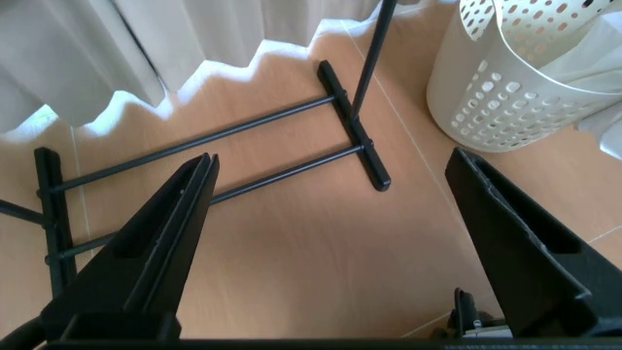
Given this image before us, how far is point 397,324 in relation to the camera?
2.274ft

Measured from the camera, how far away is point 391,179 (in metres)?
0.824

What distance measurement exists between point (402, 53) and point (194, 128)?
0.663 metres

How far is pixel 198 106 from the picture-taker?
0.888m

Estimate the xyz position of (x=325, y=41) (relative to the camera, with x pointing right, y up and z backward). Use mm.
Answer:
(53, 422, -992)

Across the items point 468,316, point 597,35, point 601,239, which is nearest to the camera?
point 468,316

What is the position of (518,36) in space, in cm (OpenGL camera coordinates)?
(57.7, 38.4, -86.3)

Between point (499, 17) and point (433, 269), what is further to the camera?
point (433, 269)

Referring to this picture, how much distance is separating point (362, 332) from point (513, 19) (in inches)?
34.56

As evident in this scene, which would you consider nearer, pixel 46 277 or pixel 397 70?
pixel 46 277

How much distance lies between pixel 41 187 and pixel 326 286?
72.0 cm

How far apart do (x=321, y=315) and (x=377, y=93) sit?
2.021 feet

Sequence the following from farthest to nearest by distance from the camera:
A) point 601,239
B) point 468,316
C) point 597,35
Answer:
point 601,239 > point 597,35 > point 468,316

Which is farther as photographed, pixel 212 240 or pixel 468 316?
pixel 212 240

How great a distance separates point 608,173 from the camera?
2.786 ft

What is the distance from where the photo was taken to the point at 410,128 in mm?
883

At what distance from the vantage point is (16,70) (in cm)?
63.6

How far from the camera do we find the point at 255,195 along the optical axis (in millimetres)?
796

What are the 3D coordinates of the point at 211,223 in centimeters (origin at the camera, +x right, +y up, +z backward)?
(-23.1, -11.2, -76.2)

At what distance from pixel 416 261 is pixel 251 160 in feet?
1.562

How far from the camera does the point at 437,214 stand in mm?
791

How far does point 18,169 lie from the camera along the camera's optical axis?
2.629 ft

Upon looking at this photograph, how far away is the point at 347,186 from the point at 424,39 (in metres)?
0.572
